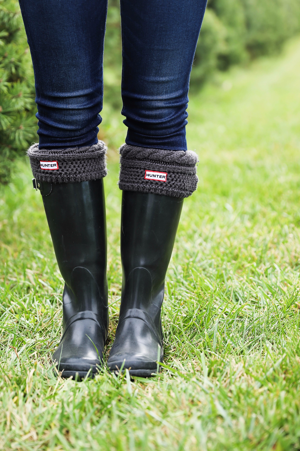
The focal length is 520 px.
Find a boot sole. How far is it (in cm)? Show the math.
Location: (136, 368)
Edges: (109, 366), (160, 370)
Apparent span = √((160 − 109)² + (370 − 366)²) = 51 px
Physical span ≈ 8.7 cm
Depth = focal length × physical span ÷ apparent span = 520 × 8.7 ÷ 51 = 88.7 cm
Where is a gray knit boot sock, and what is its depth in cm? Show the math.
Location: (68, 163)
Edges: (30, 164), (105, 162)
Apparent span = √((105 − 30)² + (164 − 162)²) = 75 px
Physical span ≈ 13.5 cm
Depth = focal length × physical span ÷ apparent span = 520 × 13.5 ÷ 75 = 93.6 cm
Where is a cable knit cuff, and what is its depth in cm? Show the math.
Location: (157, 171)
Edges: (120, 166), (197, 177)
Apparent span = √((197 − 120)² + (177 − 166)²) = 78 px
Physical span ≈ 14.1 cm
Depth = focal length × physical span ÷ apparent span = 520 × 14.1 ÷ 78 = 94.0 cm
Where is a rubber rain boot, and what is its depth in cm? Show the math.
Location: (79, 271)
Edges: (75, 183), (84, 375)
Apparent span = √((84 − 75)² + (375 − 183)²) = 192 px
Physical span ≈ 35.8 cm
Depth = focal length × physical span ÷ apparent span = 520 × 35.8 ÷ 192 = 97.0 cm
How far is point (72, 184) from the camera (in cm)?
94.0
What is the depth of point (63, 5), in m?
0.833
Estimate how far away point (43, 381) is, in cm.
86.4
